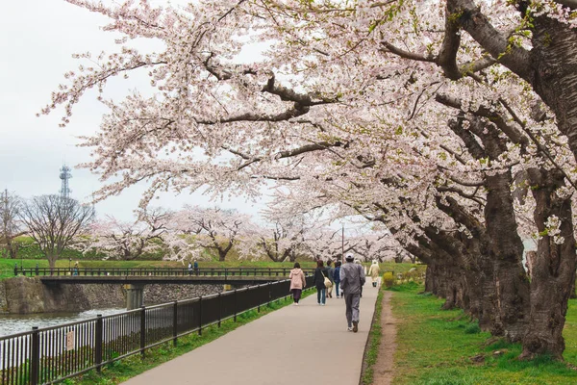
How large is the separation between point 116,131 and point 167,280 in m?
42.3

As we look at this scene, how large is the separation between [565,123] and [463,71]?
177cm

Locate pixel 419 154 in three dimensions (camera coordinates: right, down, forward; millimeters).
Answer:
(2355, -682, 11461)

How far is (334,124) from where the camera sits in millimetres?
12023

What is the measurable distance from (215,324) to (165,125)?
6.67 meters

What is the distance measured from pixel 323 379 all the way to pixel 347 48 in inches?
175

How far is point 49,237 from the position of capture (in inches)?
2707

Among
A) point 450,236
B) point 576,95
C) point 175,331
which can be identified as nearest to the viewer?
point 576,95

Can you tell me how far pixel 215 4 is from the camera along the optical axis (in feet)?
25.2

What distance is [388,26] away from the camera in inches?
280

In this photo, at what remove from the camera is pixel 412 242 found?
24438 mm

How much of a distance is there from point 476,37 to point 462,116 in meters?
5.46

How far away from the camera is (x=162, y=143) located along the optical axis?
11383 millimetres

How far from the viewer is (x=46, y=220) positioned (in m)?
70.9

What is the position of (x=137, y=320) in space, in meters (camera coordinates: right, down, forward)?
(-2.58, 2.17, 10.88)

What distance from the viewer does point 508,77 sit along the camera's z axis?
373 inches

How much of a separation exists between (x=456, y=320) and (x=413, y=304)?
9102mm

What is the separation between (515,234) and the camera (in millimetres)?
11328

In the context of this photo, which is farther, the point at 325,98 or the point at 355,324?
the point at 355,324

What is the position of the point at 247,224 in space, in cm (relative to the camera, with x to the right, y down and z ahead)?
(-457, 360, 7138)

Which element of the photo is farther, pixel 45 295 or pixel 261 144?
pixel 45 295

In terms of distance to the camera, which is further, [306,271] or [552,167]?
[306,271]

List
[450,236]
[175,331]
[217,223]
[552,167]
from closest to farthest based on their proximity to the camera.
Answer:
1. [552,167]
2. [175,331]
3. [450,236]
4. [217,223]
